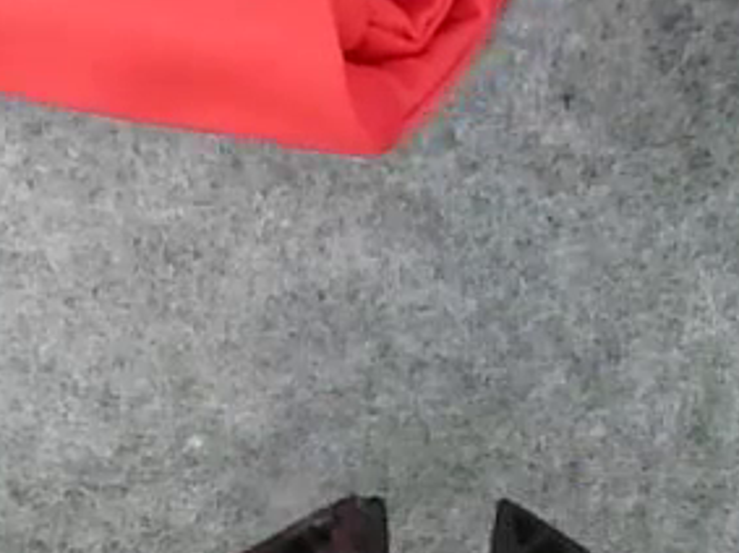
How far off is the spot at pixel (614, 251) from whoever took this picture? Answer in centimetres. 19.8 cm.
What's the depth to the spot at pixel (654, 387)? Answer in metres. 0.204 m.
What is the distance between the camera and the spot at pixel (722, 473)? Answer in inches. 8.2 in.
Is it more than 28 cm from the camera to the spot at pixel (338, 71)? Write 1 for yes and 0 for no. 0
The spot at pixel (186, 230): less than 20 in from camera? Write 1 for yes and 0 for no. 1
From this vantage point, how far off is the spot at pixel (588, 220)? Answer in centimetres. 19.6 cm.
